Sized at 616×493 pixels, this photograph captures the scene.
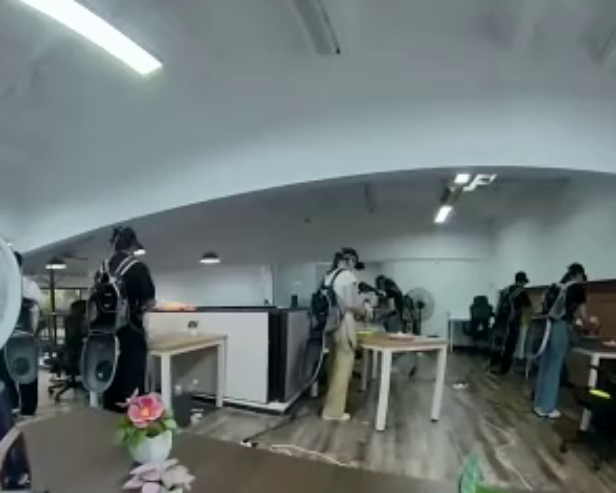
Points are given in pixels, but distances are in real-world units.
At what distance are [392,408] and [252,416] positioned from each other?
1.458 m

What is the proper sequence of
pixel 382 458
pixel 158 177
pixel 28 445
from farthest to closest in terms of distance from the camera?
pixel 158 177 > pixel 382 458 > pixel 28 445

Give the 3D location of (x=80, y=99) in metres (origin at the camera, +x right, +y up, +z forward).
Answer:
(-2.491, 1.994, 3.222)

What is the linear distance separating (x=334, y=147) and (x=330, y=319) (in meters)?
1.475

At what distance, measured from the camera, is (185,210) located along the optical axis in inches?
136.59

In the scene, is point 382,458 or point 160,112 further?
point 160,112

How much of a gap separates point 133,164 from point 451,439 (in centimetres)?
429.3

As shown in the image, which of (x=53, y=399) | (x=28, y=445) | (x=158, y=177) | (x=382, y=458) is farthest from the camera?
(x=158, y=177)

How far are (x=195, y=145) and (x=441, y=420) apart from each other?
3.622 meters

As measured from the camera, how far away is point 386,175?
2922 millimetres

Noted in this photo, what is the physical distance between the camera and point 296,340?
3101mm

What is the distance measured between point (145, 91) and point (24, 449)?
4.217 meters

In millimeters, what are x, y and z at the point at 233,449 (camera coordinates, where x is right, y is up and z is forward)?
(-125, -410, 553)

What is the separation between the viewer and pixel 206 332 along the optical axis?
2938mm

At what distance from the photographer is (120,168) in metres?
3.594

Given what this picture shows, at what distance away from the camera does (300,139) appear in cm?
308.1

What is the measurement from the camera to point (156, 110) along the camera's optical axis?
350.7 cm

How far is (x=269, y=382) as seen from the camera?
277.0 cm

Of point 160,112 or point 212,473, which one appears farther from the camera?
point 160,112

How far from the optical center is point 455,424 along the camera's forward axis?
2694 millimetres

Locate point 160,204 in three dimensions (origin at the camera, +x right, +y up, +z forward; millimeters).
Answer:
(-1583, 537, 3372)

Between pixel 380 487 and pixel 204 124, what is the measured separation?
3.548 meters

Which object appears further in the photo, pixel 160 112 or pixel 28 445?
pixel 160 112
